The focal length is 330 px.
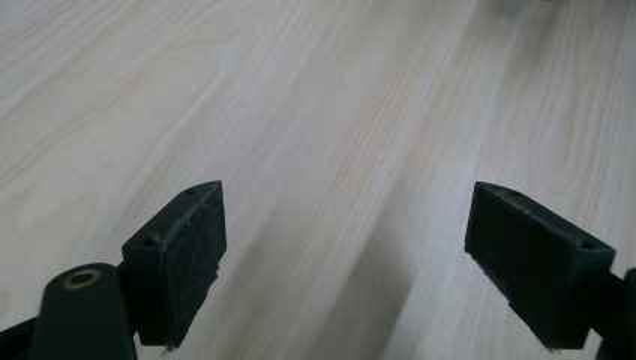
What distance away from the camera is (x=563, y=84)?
0.170 m

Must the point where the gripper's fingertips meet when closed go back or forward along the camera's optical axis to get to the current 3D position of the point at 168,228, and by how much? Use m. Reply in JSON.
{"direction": "back", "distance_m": 0.045}

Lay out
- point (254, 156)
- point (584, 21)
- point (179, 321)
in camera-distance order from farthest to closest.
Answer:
point (584, 21), point (254, 156), point (179, 321)

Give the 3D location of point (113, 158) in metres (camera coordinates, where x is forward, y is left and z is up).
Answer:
(0.130, 0.083, 0.009)

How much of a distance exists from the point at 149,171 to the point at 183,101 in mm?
36

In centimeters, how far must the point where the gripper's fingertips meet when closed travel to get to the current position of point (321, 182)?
2.4

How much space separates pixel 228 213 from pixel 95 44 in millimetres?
107

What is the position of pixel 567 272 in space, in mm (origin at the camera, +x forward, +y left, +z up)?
(64, -50, -18)

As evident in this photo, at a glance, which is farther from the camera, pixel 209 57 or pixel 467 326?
pixel 209 57

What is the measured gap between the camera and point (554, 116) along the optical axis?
0.161m

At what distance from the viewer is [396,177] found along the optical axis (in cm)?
13.9

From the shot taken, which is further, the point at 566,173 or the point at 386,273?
the point at 566,173

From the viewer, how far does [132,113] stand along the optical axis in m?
0.139

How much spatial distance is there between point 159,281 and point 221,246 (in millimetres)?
29

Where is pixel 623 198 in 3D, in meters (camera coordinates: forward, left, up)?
(0.146, -0.138, -0.008)

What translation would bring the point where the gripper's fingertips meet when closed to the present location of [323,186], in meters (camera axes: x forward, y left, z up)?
(0.021, 0.008, 0.005)

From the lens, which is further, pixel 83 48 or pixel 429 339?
pixel 83 48

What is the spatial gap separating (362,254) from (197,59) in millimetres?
117

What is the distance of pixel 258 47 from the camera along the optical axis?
160mm

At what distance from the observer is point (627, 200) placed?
0.479 ft

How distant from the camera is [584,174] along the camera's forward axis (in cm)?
14.9

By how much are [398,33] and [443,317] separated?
0.140 meters

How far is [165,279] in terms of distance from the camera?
64 millimetres

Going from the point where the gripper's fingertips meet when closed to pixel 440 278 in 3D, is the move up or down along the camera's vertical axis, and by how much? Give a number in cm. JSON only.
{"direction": "down", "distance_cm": 3.0}

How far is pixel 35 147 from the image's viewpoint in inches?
5.07

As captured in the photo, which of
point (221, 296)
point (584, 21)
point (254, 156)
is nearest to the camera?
point (221, 296)

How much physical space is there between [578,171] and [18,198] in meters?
0.234
